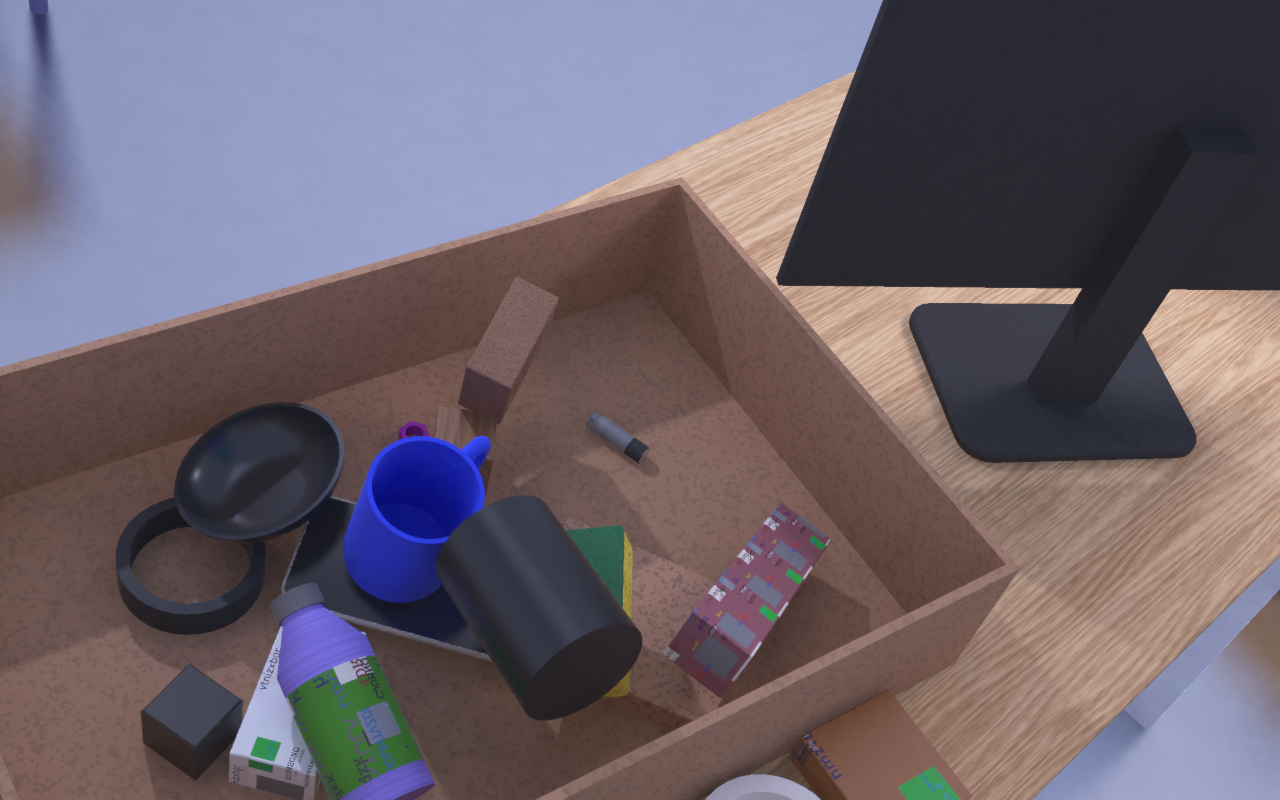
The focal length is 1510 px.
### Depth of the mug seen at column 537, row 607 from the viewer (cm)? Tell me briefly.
Maybe 82.2 cm.

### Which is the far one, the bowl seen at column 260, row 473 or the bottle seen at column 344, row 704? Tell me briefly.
Looks like the bowl.

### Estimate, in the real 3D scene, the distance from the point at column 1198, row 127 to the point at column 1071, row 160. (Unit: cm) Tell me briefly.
9.2 cm

